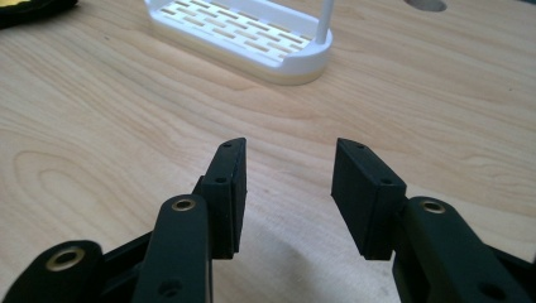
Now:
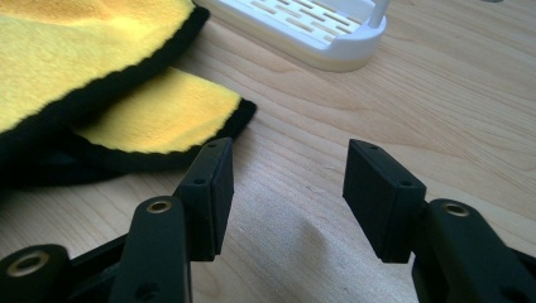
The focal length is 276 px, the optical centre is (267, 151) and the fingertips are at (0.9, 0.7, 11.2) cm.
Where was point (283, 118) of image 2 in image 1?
[243, 131]
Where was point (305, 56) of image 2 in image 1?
[262, 73]
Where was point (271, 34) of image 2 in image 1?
[230, 57]
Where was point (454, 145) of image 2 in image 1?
[399, 142]
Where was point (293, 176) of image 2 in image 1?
[252, 182]
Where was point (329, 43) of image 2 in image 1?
[282, 60]
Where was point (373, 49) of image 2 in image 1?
[326, 62]
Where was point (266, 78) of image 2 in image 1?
[227, 97]
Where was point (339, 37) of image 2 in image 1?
[291, 54]
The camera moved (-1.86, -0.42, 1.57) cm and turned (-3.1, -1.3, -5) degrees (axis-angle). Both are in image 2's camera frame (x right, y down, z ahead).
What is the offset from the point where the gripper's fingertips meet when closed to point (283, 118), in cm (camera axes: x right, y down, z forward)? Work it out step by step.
Match in image 1: (243, 131)
Lens distortion: small
With the camera's turn undone = (243, 131) rotated by (3.1, 1.3, 5) degrees = (252, 114)
Shift in x = 252 - 283 = -31 px
Pixels from centre = 252 - 267 = -15 px
Depth = (focal length * move right - pixels from centre * move ahead) / shift = (276 * (-1.86) - (-15) * 1.57) / (-31) = (-513.36 - (-23.55)) / (-31) = -489.81 / (-31) = 15.8 cm
Right of the camera = (x - centre x) * depth / focal length = (283 - 267) * 15.8 / 276 = 0.9 cm
Down from the camera = (y - centre y) * depth / focal length = (118 - 151) * 15.8 / 276 = -1.9 cm
From the fingertips = (right, down, depth) - fingertips = (0.9, -1.9, 15.8) - (0.9, 0.7, 11.2) = (0.0, -2.6, 4.6) cm
Is that point where the fingertips would close? no
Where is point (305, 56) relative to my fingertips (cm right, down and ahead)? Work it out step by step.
Match in image 1: (262, 73)
Lens distortion: small
With the camera's turn undone = (262, 73) rotated by (3.1, 1.3, 5) degrees = (276, 57)
Shift in x = 276 - 305 = -29 px
Pixels from centre = 276 - 267 = 9 px
Depth = (focal length * move right - pixels from centre * move ahead) / shift = (276 * (-1.86) - 9 * 1.57) / (-29) = (-513.36 - 14.13) / (-29) = -527.49 / (-29) = 18.2 cm
Right of the camera = (x - centre x) * depth / focal length = (305 - 267) * 18.2 / 276 = 2.5 cm
Down from the camera = (y - centre y) * depth / focal length = (56 - 151) * 18.2 / 276 = -6.3 cm
From the fingertips = (right, down, depth) - fingertips = (2.5, -6.3, 18.2) - (0.9, 0.7, 11.2) = (1.6, -7.0, 7.0) cm
Is that point where the fingertips would close? no
